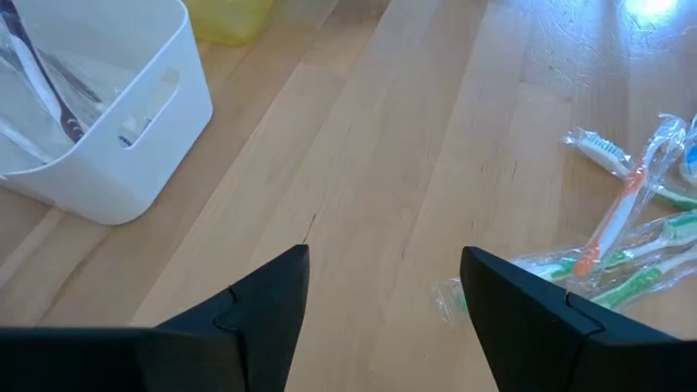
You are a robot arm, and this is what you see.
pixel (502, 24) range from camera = 34.8 centimeters
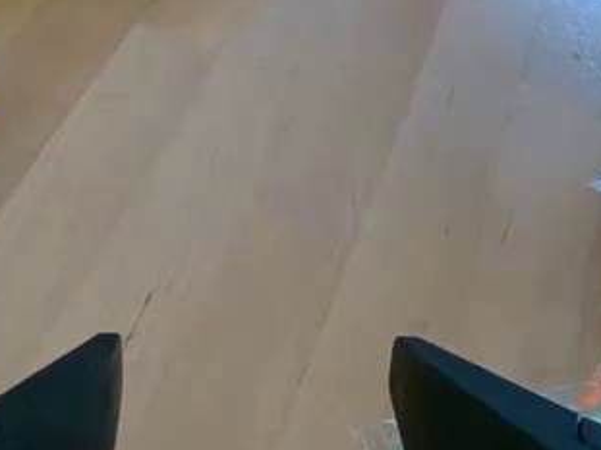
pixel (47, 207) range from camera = 24.9 centimeters
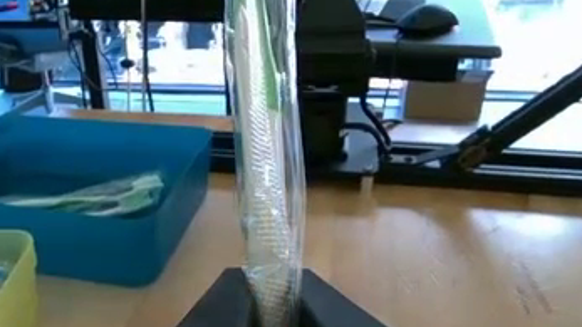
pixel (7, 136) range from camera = 57.4 centimeters
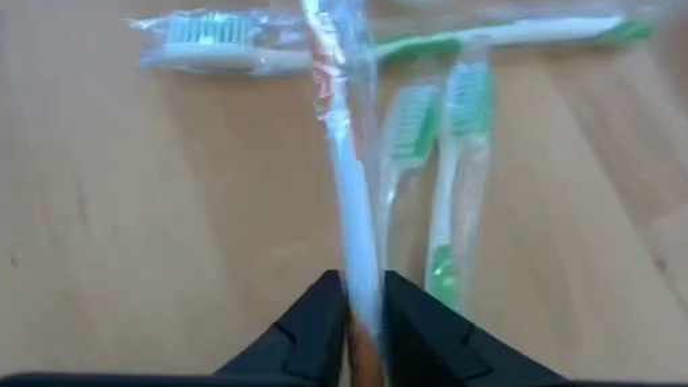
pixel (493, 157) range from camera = 16.1 centimeters
